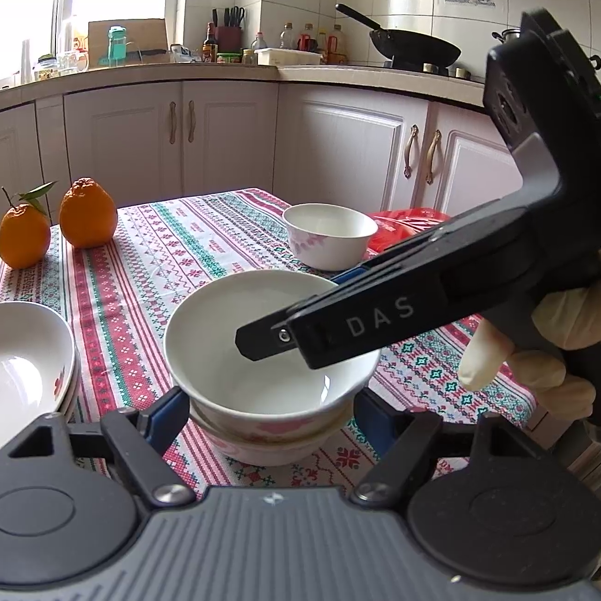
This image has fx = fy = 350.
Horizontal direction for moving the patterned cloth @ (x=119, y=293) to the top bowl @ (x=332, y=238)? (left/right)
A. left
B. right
B
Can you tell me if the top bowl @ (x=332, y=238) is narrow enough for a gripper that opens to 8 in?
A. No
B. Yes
B
